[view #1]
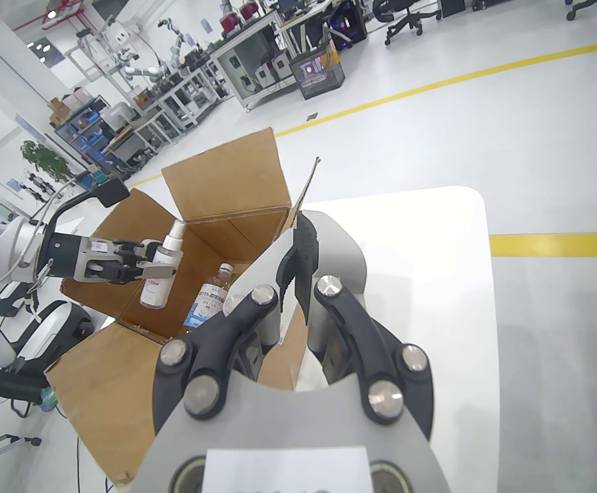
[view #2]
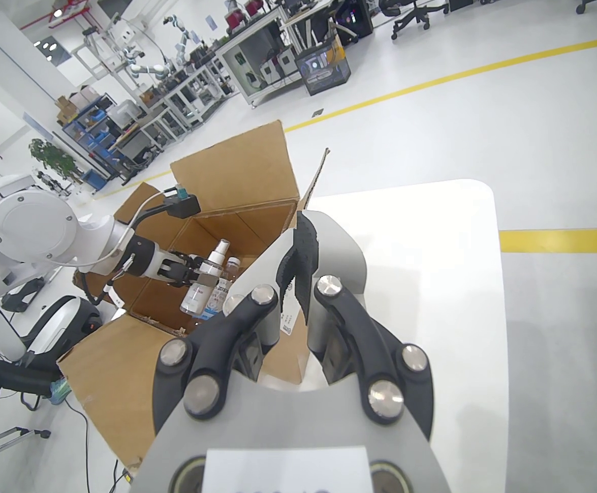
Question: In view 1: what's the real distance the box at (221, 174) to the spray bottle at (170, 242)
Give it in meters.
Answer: 0.140 m

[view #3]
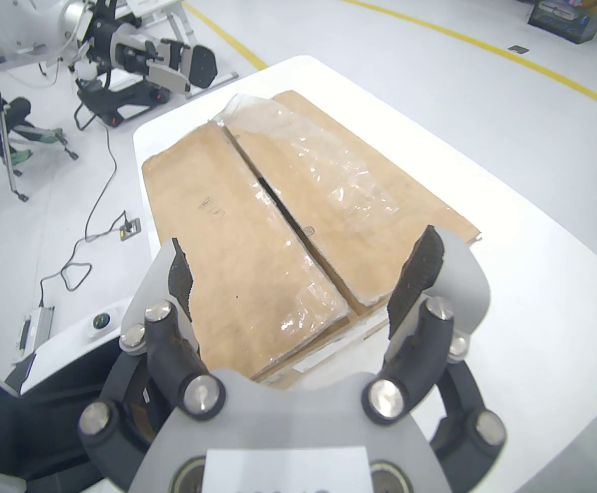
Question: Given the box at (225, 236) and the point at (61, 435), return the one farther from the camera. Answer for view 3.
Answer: The point at (61, 435)

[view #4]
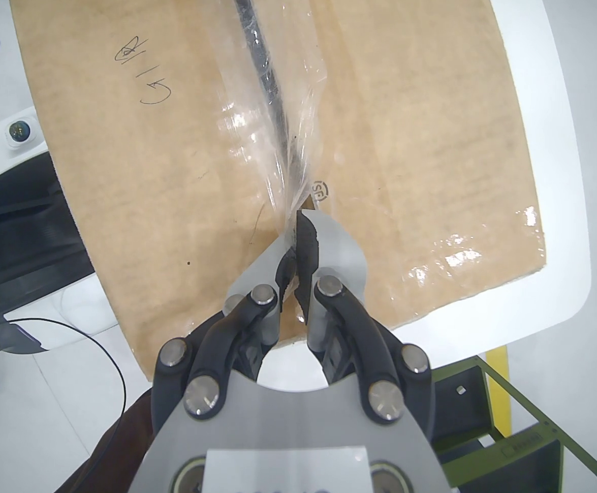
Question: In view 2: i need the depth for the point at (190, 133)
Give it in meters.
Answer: 4.294 m

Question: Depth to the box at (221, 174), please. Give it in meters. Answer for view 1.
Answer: 0.417 m

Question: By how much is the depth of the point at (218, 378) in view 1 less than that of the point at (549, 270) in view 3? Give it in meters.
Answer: 0.251 m

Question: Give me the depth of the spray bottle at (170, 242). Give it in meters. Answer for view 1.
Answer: 0.380 m

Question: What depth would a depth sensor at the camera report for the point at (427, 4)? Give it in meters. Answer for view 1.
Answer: 2.611 m

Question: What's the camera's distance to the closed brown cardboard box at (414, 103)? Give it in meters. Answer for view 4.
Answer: 0.117 m

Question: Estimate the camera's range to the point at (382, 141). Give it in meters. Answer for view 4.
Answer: 0.122 m

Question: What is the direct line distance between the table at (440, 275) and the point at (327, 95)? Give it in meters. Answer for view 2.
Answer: 2.842 m

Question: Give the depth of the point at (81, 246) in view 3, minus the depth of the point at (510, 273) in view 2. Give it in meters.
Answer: 0.430 m

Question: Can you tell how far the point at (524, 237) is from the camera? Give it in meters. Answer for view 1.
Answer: 0.892 m

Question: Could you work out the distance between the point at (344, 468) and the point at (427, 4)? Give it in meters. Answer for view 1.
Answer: 4.302 m

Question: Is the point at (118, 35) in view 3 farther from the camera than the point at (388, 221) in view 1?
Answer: No

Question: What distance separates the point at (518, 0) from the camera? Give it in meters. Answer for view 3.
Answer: 1.913 m

